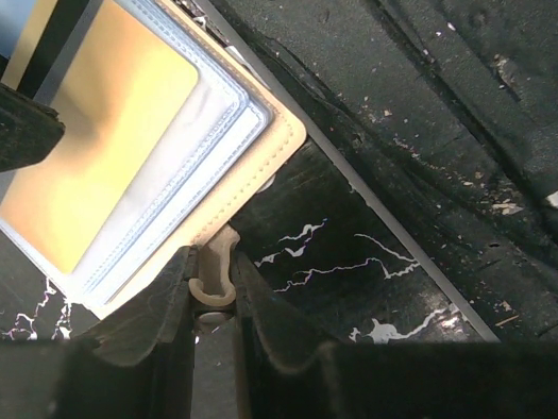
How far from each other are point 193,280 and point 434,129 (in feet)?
0.26

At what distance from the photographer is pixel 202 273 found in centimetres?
14.1

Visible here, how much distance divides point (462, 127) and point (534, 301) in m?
0.06

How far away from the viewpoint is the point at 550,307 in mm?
145

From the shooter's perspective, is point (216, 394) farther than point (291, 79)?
Yes

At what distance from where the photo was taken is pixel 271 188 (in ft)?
0.47

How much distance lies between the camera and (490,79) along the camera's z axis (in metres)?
0.13

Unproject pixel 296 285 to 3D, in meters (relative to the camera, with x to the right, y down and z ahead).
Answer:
(0.005, 0.024, 0.150)

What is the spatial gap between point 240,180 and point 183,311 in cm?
5.3

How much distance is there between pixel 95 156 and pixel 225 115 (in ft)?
0.14

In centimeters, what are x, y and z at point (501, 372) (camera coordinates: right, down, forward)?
(1.5, 1.1, 3.4)

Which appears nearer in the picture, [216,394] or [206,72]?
[206,72]

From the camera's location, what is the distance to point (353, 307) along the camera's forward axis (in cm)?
14.9

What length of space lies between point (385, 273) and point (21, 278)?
0.451ft

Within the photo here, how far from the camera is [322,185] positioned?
139 millimetres

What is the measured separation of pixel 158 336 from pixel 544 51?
4.50 inches

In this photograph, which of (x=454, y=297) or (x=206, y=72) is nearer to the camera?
(x=206, y=72)

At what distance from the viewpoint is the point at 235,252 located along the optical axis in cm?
13.9

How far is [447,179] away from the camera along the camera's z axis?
13.8 cm

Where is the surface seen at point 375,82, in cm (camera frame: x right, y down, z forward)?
(2.7, -3.6, 13.3)

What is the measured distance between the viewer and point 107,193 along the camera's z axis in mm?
139

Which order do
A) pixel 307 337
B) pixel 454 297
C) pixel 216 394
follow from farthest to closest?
pixel 216 394, pixel 454 297, pixel 307 337

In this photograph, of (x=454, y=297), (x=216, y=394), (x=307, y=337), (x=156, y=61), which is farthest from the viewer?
(x=216, y=394)
